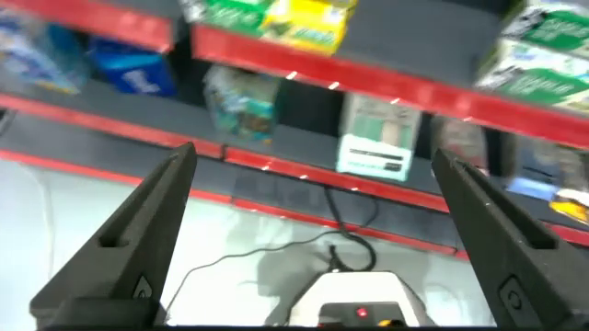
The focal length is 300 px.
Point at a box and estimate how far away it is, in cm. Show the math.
Pixel: (379, 128)
Edge pixels: (341, 132), (414, 143)
Size in pixels = √((414 - 341)² + (143 - 132)²) = 74 px
True size ≈ 18.0 cm
Distance = focal length · true size / size in pixels = 300 · 18.0 / 74 = 73.0 cm
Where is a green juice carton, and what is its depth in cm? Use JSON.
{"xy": [535, 68], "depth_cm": 34.2}
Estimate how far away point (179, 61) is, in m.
0.800
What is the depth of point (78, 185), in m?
1.161
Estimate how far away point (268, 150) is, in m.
0.745
